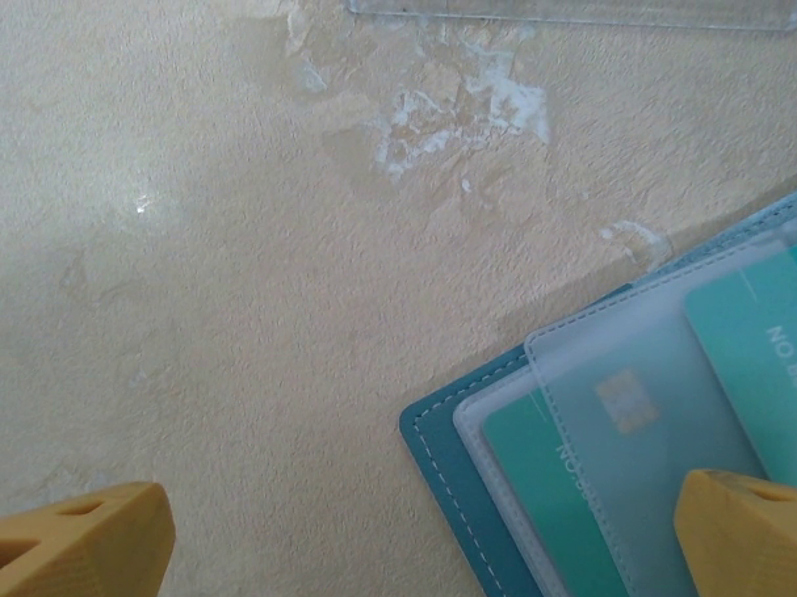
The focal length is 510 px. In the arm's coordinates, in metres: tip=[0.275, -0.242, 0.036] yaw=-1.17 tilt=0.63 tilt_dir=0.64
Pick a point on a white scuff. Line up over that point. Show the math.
White scuff: pixel (658, 249)
Spot straight below the gripper: (431, 483)
Offset right in the image ≈ 0.049 m
Offset up in the image ≈ 0.050 m
Image right, in the arm's axes = (cos(yaw), sin(yaw)) = (cos(-1.17), sin(-1.17)) = (0.390, -0.921)
Image up, in the arm's axes = (-sin(yaw), cos(yaw)) = (0.921, 0.390)
Move = offset right × image right + offset up × image up = 0.049 × (0.390, -0.921) + 0.050 × (0.921, 0.390) = (0.065, -0.026) m
Goal = tip + move = (0.275, -0.242) + (0.065, -0.026) = (0.340, -0.268) m
Distance to move = √(0.065² + (-0.026)²) = 0.070 m
Lined up to begin with (within 0.02 m)? 0.070 ≥ 0.02, so no
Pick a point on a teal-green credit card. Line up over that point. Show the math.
Teal-green credit card: pixel (523, 440)
Spot straight below the gripper: (431, 483)
Offset right in the image ≈ 0.019 m
Offset up in the image ≈ 0.009 m
Image right, in the arm's axes = (cos(yaw), sin(yaw)) = (cos(-1.17), sin(-1.17)) = (0.390, -0.921)
Image up, in the arm's axes = (-sin(yaw), cos(yaw)) = (0.921, 0.390)
Move = offset right × image right + offset up × image up = 0.019 × (0.390, -0.921) + 0.009 × (0.921, 0.390) = (0.016, -0.014) m
Goal = tip + move = (0.275, -0.242) + (0.016, -0.014) = (0.291, -0.256) m
Distance to move = √(0.016² + (-0.014)²) = 0.021 m
Lined up to begin with (within 0.02 m)? 0.021 ≥ 0.02, so no
